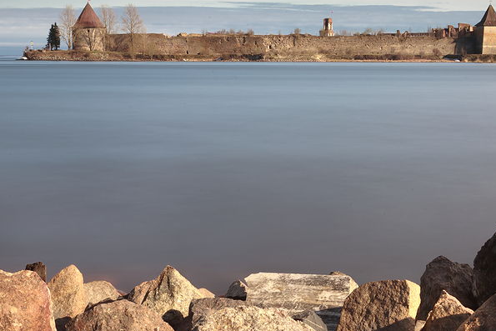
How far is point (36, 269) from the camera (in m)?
5.44
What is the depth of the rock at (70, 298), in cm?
464.8
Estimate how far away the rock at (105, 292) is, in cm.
509.4
